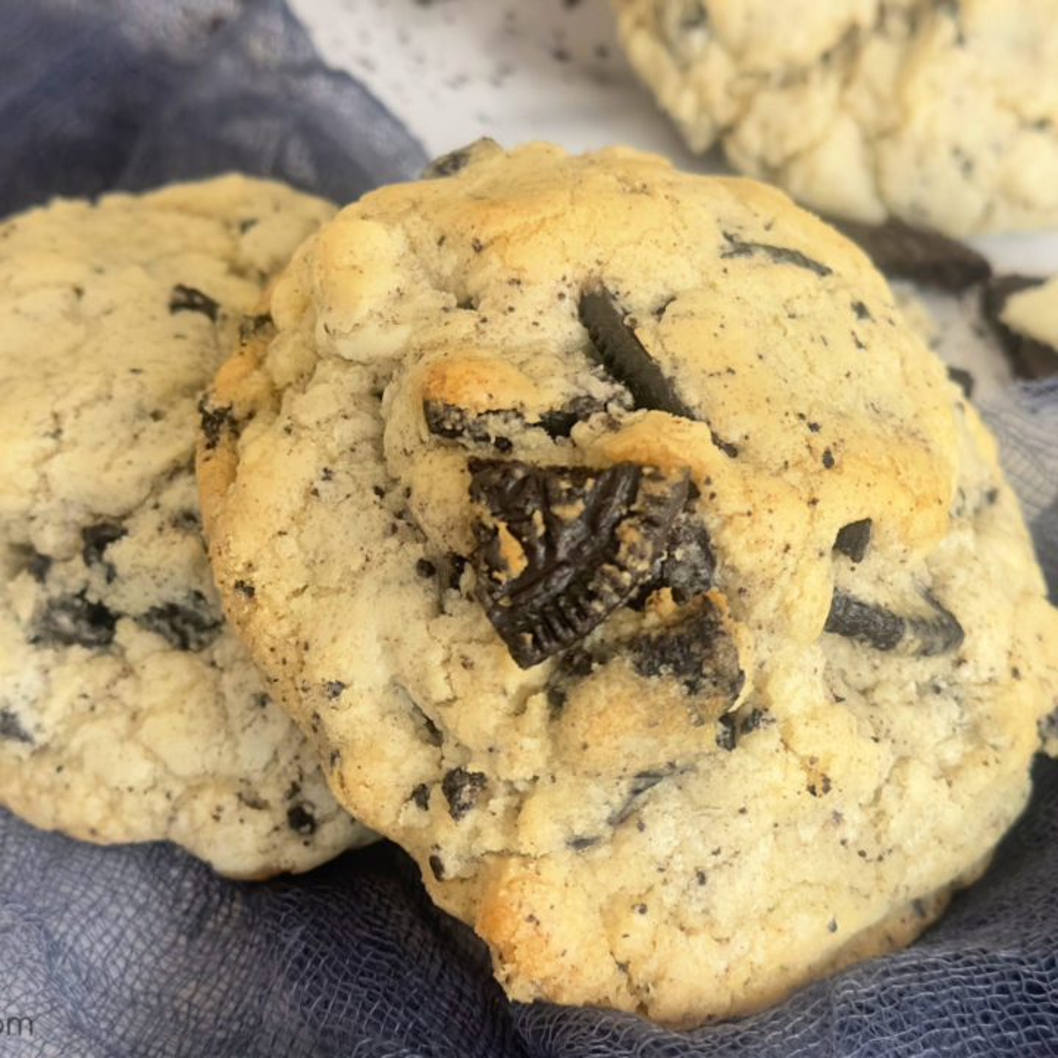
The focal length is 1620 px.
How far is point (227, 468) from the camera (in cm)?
17.5
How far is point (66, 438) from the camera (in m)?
0.184
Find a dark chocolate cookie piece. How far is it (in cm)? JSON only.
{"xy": [566, 545], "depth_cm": 14.6}
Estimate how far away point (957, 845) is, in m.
0.175
